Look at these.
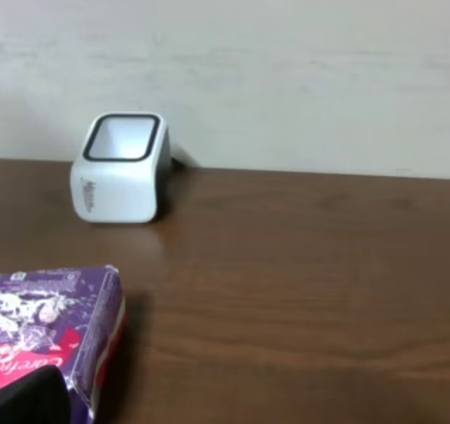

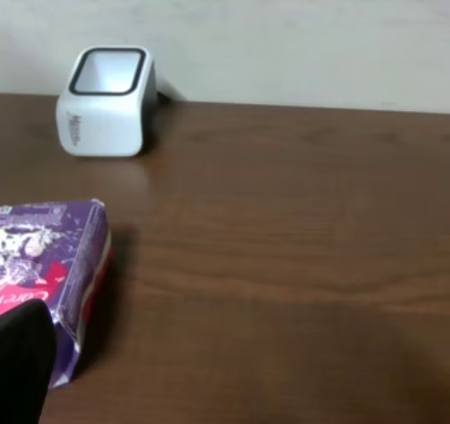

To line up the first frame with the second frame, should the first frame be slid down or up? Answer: up
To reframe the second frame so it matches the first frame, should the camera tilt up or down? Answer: up
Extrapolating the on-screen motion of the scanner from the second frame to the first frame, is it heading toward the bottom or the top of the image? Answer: the bottom
